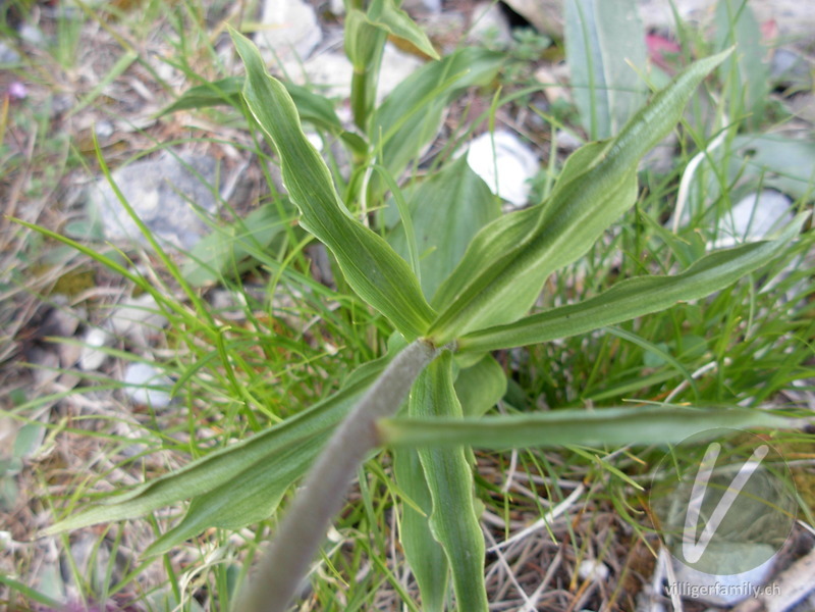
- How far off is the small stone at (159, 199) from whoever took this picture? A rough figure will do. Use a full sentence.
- Looking through the camera, the small stone at (159, 199) is about 33 cm away.
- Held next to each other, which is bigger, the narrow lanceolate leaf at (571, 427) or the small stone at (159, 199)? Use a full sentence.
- The bigger of the two, the narrow lanceolate leaf at (571, 427) or the small stone at (159, 199), is the narrow lanceolate leaf.
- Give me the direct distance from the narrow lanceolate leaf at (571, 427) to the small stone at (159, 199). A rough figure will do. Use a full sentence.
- In the real scene, the narrow lanceolate leaf at (571, 427) and the small stone at (159, 199) are separated by 24 cm, point to point.
